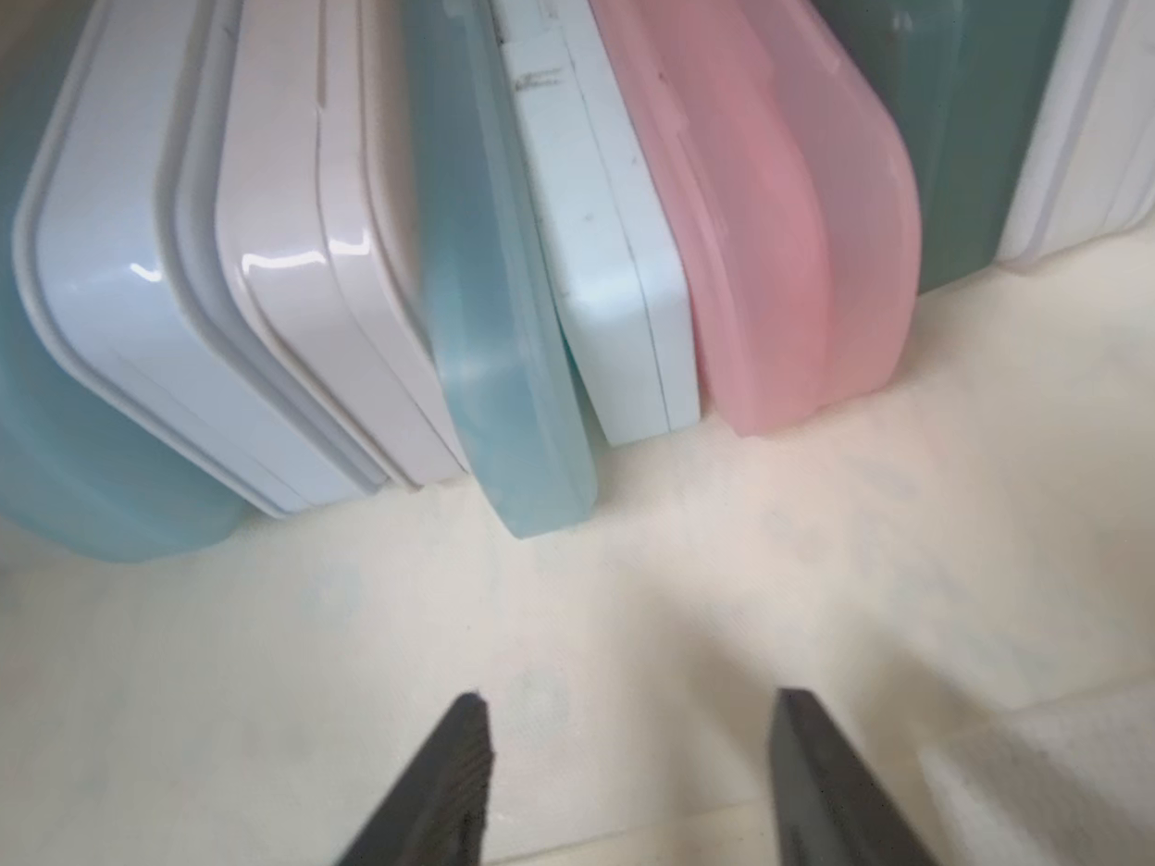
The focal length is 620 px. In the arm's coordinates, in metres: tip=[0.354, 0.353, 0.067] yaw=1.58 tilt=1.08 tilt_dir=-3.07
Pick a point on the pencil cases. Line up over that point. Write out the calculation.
Pencil cases: at (605, 205)
Where the gripper would land: (659, 746)
Gap right in the image ~ -0.004 m
Gap up in the image ~ 0.083 m
Image right, in the arm's axes = (cos(yaw), sin(yaw)) = (cos(1.58), sin(1.58)) = (-0.009, 1.000)
Image up, in the arm's axes = (-sin(yaw), cos(yaw)) = (-1.000, -0.009)
Move = gap right * image right + gap up * image up = -0.004 * (-0.009, 1.000) + 0.083 * (-1.000, -0.009) = (-0.083, -0.005) m
Target = tip + move = (0.354, 0.353) + (-0.083, -0.005) = (0.271, 0.348) m
Distance to move = sqrt((-0.083)**2 + (-0.005)**2) = 0.083 m
Lined up already (within 0.02 m)? 0.083 >= 0.02, so no
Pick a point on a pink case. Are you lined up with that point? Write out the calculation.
Pink case: at (740, 158)
Where the gripper would land: (659, 746)
Gap right in the image ~ 0.023 m
Gap up in the image ~ 0.084 m
Image right, in the arm's axes = (cos(yaw), sin(yaw)) = (cos(1.58), sin(1.58)) = (-0.009, 1.000)
Image up, in the arm's axes = (-sin(yaw), cos(yaw)) = (-1.000, -0.009)
Move = gap right * image right + gap up * image up = 0.023 * (-0.009, 1.000) + 0.084 * (-1.000, -0.009) = (-0.084, 0.022) m
Target = tip + move = (0.354, 0.353) + (-0.084, 0.022) = (0.270, 0.375) m
Distance to move = sqrt((-0.084)**2 + 0.022**2) = 0.087 m
Lined up (within 0.02 m)? 0.087 >= 0.02, so no
